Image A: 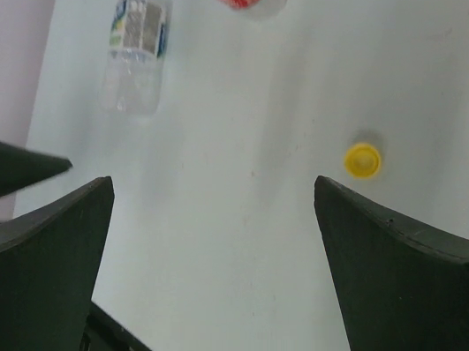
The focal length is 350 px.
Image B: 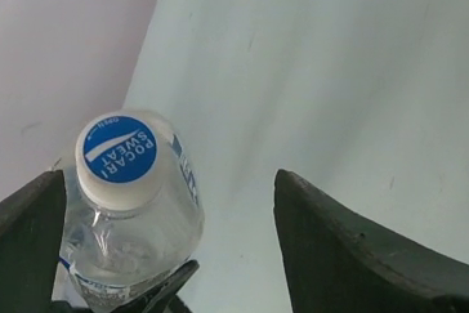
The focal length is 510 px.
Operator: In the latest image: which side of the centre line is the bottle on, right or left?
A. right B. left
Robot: B. left
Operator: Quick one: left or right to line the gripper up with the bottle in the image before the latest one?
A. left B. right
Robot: A. left
